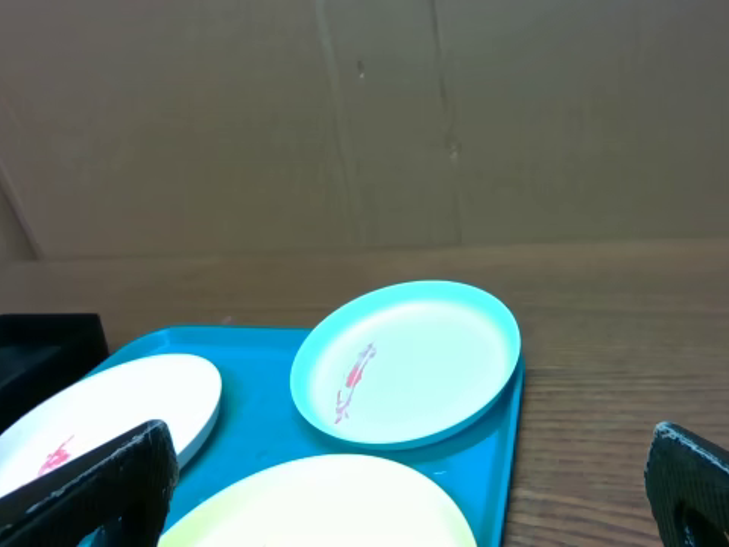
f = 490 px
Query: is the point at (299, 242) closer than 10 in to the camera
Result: no
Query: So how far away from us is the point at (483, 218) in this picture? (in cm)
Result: 61.9 cm
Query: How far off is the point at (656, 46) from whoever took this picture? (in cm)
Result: 46.7 cm
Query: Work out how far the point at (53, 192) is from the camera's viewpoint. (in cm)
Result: 89.8 cm
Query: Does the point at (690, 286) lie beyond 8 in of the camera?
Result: yes
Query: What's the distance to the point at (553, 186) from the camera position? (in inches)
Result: 22.3 in
